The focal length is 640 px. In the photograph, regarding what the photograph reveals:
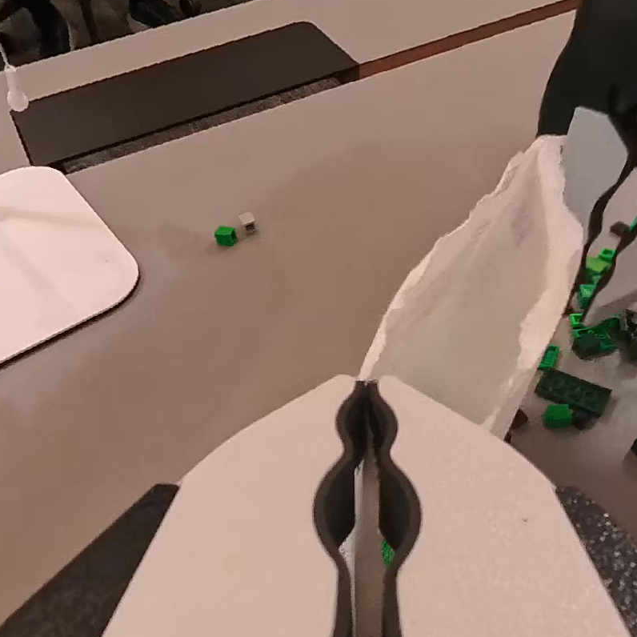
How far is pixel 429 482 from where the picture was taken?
3.65 inches

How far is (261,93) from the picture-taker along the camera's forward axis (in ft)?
1.733

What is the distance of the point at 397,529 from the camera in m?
0.095

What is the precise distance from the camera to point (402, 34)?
57.5 centimetres

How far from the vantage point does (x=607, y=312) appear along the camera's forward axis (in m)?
0.292

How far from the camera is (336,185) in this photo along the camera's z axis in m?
0.439

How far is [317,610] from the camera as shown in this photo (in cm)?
7.1

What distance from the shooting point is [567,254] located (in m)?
0.149

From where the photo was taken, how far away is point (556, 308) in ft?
0.479
